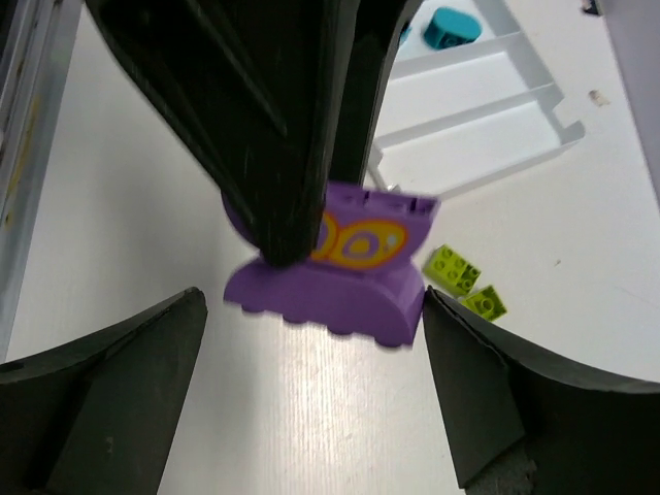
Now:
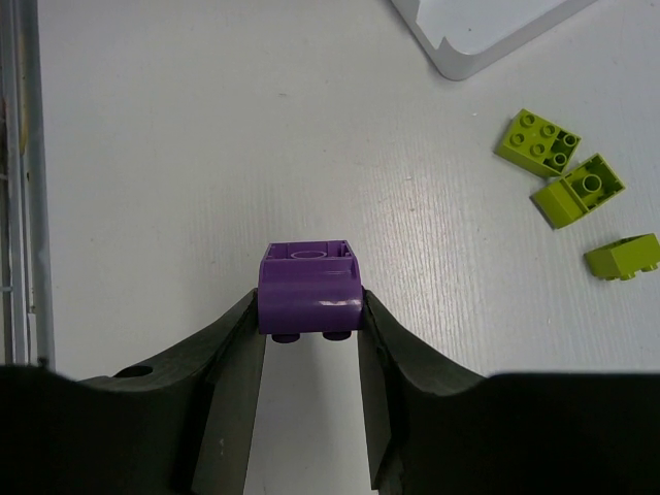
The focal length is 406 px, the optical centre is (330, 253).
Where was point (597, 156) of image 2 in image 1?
[490, 286]
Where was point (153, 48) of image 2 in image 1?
[163, 137]
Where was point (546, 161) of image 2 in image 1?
[458, 284]
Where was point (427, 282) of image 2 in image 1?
[364, 366]
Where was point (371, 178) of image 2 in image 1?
hidden
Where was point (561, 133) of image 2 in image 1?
[468, 266]
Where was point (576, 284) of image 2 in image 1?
hidden
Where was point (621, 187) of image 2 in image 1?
[505, 310]
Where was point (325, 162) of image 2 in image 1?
hidden
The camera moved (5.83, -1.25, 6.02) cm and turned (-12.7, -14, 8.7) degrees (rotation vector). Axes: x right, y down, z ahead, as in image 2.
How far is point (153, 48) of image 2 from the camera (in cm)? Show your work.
Same point in image 1: (163, 137)
Lens distortion: small
With the camera's turn undone = (163, 137) rotated by (12.7, 14, -8.7) degrees = (239, 65)
Disparity in x = 239 - 153 = 86 px
Pixels from centre = 239 - 330 = -91 px
Depth = (focal length · move right - pixels from centre · move ahead) / disparity = (406 · 5.83 - (-91) · 6.02) / 86 = (2366.98 - (-547.82)) / 86 = 2914.8 / 86 = 33.9 cm
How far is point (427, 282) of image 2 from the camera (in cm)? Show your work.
Same point in image 1: (364, 366)
Lens distortion: small
With the camera's turn undone = (364, 366) rotated by (12.7, 14, -8.7) degrees = (476, 263)
Disparity in x = 476 - 427 = 49 px
Pixels from centre = 476 - 330 = 146 px
Depth = (focal length · move right - pixels from centre · move ahead) / disparity = (406 · 5.83 - 146 · 6.02) / 49 = (2366.98 - 878.92) / 49 = 1488.06 / 49 = 30.4 cm
